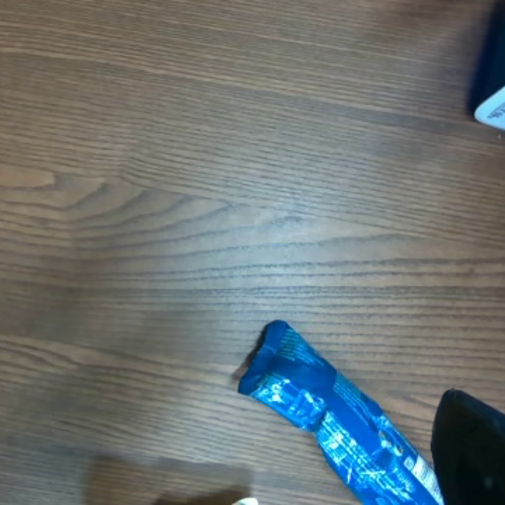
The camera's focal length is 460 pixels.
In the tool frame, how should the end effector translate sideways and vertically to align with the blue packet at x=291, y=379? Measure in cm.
6.9 to the right; 13.9 down

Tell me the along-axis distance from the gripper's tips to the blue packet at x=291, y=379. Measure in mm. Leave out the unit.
169

